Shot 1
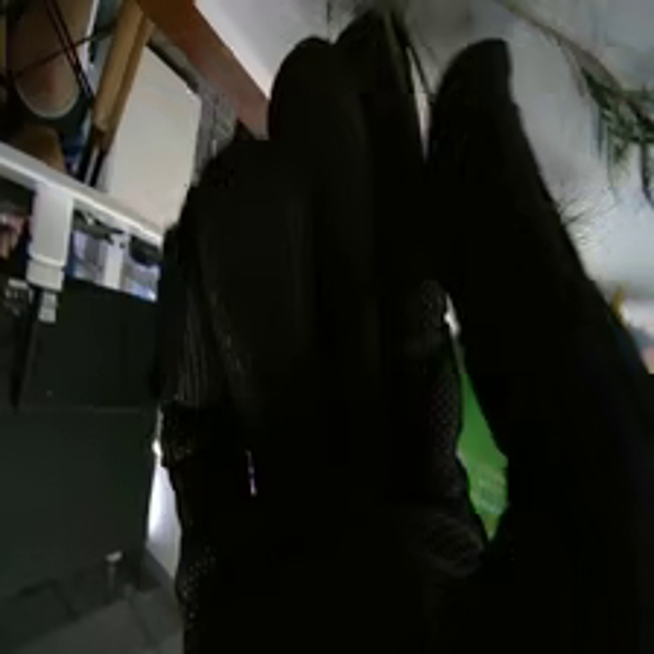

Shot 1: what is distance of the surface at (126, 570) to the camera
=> around 3.17 meters
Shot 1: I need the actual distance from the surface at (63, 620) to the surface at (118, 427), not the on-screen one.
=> around 2.69 meters
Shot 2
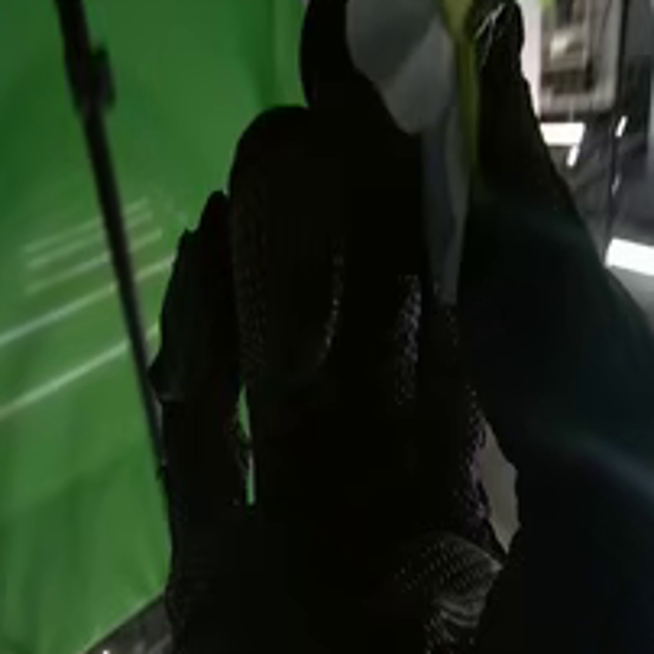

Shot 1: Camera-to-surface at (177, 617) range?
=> around 2.94 meters
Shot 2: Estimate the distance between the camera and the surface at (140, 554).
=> around 1.25 meters
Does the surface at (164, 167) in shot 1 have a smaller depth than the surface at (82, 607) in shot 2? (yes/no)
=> no
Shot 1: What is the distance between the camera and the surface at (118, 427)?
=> around 0.82 meters
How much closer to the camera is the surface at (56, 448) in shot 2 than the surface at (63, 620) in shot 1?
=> 1.55 meters
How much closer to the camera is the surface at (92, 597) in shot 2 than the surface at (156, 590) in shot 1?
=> 1.92 meters
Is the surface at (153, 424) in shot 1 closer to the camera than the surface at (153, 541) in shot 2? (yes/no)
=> yes
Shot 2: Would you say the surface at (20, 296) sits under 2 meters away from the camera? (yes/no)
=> yes
